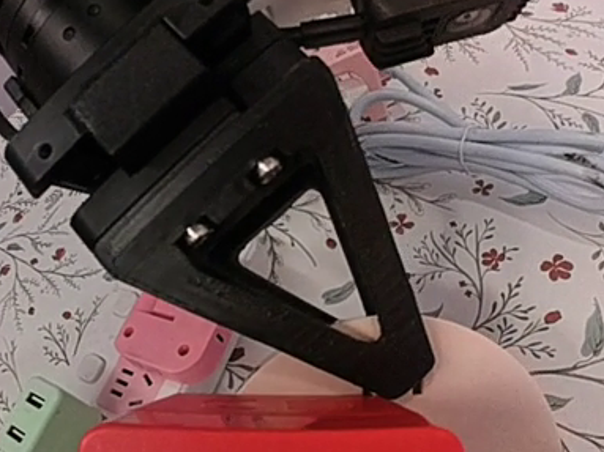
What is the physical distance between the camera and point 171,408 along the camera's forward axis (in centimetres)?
9.4

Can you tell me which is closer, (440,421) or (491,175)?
(440,421)

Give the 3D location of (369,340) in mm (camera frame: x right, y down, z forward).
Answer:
(16, 27, 126)

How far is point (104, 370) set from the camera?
0.301 metres

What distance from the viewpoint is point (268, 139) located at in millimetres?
114

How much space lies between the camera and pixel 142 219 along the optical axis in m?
0.113

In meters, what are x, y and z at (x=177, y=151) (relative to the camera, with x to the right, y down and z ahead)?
(-0.027, -0.016, 0.114)

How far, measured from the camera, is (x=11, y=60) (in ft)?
0.460

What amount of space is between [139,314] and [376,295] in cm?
16.9

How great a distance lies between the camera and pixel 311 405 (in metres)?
0.107

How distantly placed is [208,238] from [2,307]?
0.318 metres

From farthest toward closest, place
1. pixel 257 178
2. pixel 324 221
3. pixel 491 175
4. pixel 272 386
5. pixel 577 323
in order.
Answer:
pixel 324 221 > pixel 491 175 > pixel 577 323 > pixel 272 386 > pixel 257 178

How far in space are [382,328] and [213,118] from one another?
0.062 m

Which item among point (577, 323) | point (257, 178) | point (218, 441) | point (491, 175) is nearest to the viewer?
point (218, 441)

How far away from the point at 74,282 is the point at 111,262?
0.267 metres

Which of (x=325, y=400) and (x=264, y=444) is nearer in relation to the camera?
(x=264, y=444)

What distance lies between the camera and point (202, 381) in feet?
0.865

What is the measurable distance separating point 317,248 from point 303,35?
0.179 m

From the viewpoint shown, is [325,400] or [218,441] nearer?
[218,441]

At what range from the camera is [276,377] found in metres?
0.140

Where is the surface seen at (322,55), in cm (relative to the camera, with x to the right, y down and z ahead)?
(1.4, -10.6, 32.5)

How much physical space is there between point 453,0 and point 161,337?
0.195 meters

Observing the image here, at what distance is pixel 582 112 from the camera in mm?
321
